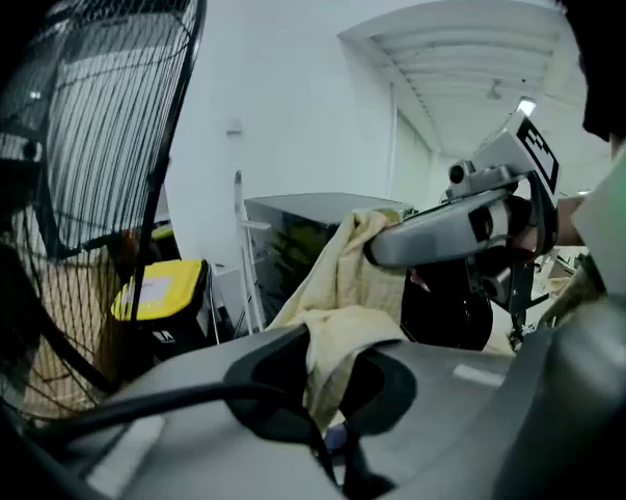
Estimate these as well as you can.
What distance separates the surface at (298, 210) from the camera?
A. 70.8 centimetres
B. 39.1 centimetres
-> B.
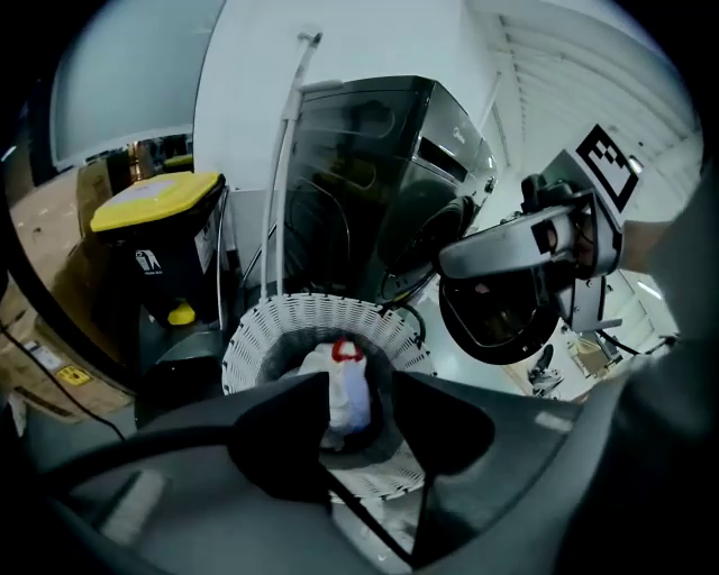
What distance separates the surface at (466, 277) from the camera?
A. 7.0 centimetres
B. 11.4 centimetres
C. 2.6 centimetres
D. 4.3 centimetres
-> B.
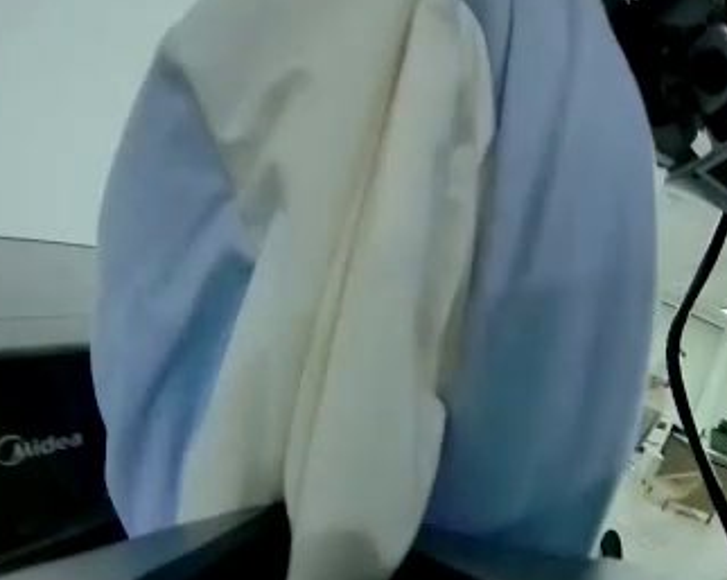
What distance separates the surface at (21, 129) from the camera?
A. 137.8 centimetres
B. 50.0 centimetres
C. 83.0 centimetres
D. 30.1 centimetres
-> B.
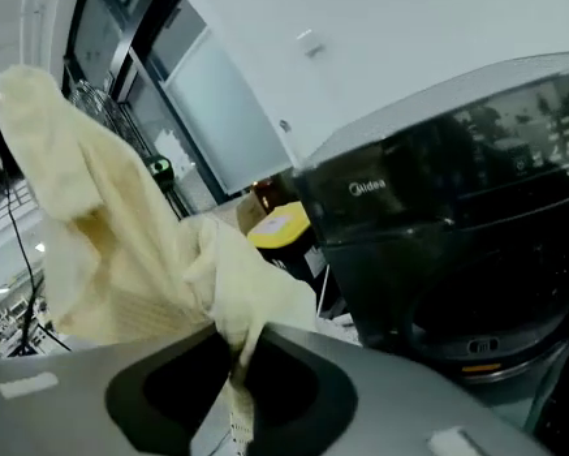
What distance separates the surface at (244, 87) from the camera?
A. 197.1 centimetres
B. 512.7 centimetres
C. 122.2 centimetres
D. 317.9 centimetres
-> C.
